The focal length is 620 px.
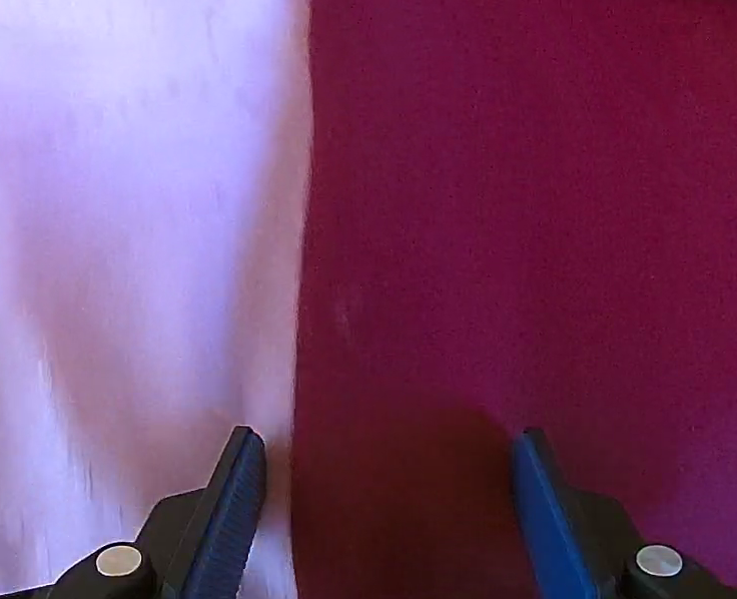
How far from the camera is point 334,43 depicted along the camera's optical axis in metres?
0.190

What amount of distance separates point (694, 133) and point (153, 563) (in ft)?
0.671

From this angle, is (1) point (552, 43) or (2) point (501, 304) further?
(1) point (552, 43)

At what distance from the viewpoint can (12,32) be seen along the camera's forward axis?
0.216 meters

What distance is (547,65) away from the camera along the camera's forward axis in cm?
19.4

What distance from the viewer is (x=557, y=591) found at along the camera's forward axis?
8.2cm

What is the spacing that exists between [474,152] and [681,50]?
0.122 m

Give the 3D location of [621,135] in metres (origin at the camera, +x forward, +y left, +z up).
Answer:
(0.182, -0.081, 0.053)

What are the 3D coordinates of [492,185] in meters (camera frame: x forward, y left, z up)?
(0.164, -0.034, 0.031)

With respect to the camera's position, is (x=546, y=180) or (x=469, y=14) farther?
(x=469, y=14)

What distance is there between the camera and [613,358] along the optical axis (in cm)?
14.3

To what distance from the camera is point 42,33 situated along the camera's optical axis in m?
0.216

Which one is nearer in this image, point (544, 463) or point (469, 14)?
point (544, 463)

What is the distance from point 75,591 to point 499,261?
0.120 meters

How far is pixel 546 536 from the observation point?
0.297ft

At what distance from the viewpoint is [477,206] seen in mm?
159

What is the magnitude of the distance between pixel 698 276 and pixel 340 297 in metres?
0.101

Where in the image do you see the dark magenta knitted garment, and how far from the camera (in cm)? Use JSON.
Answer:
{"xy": [641, 225], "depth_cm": 16.5}
